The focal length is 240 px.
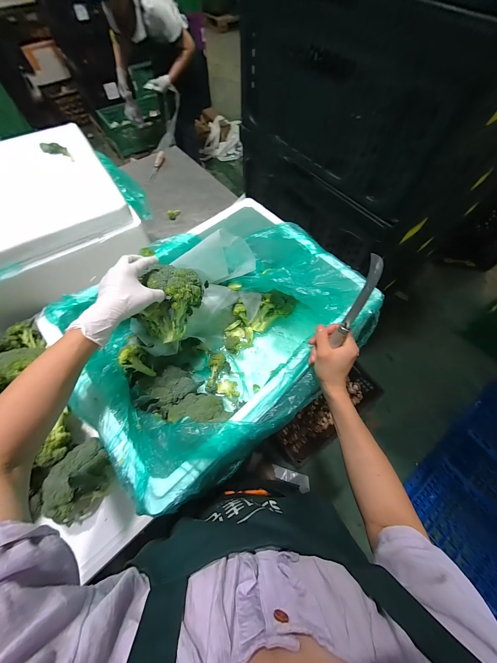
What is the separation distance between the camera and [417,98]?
1.296 feet

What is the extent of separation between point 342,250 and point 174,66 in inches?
67.63

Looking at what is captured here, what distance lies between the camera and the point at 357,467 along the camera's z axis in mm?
366

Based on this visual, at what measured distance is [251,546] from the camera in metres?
0.264

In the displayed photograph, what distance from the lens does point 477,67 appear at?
325 millimetres

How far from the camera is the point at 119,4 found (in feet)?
4.069

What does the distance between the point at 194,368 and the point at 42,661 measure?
474 millimetres

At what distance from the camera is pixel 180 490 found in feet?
1.119

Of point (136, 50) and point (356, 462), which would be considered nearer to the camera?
point (356, 462)

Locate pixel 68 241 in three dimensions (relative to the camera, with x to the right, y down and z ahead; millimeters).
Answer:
(-405, -202, 532)

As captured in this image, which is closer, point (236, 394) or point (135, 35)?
point (236, 394)

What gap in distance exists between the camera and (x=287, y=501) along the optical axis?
41.6cm

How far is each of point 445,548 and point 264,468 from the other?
80.7 cm

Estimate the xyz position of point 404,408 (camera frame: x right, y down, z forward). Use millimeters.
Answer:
(832, 410, 1265)

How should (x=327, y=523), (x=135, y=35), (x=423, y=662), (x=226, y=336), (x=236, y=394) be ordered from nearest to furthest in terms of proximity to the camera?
(x=423, y=662), (x=327, y=523), (x=236, y=394), (x=226, y=336), (x=135, y=35)

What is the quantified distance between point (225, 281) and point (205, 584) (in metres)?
0.540

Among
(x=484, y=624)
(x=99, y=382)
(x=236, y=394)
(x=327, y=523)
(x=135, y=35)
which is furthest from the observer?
(x=135, y=35)

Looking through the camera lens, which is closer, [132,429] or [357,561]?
[357,561]

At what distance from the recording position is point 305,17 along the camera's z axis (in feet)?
1.502

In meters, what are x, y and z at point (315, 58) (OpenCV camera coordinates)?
(0.138, -0.565, 0.490)

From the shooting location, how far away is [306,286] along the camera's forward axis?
480 millimetres

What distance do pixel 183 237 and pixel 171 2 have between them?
175.7cm

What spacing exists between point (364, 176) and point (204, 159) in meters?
2.202
